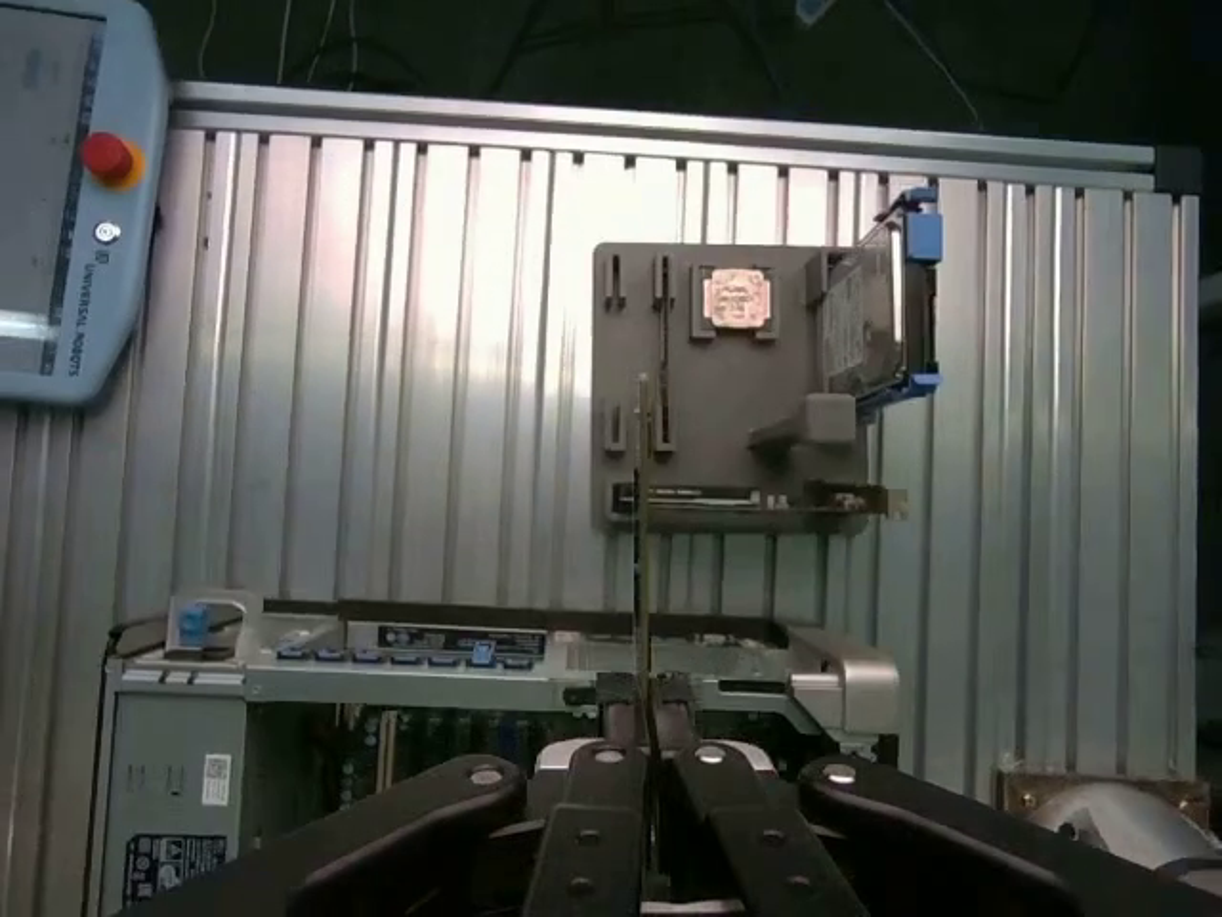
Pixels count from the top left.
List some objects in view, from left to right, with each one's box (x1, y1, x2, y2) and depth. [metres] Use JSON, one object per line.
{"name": "square CPU chip", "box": [703, 267, 771, 331], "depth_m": 0.552}
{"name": "rounded silver metal object", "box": [823, 764, 855, 785], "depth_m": 0.101}
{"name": "rounded silver metal object", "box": [1029, 781, 1218, 869], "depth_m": 0.518}

